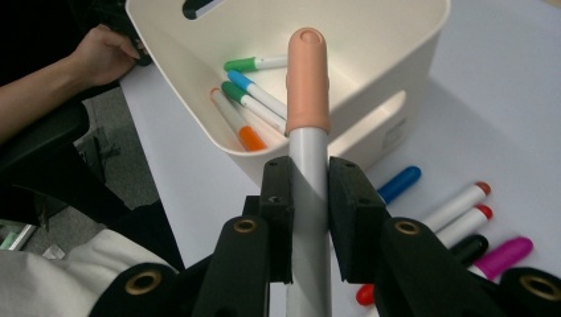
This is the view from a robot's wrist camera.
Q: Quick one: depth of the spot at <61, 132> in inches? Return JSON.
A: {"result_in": 15.6}
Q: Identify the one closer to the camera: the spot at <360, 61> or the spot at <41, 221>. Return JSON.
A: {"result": "spot at <360, 61>"}
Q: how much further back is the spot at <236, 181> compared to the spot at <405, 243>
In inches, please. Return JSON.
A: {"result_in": 10.6}
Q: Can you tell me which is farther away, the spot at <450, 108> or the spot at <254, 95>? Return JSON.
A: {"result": "spot at <254, 95>"}
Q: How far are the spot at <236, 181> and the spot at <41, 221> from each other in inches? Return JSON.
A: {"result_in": 54.2}
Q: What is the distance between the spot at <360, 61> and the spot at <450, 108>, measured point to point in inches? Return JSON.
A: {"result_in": 4.3}
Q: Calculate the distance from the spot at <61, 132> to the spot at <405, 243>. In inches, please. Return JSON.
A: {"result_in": 18.7}
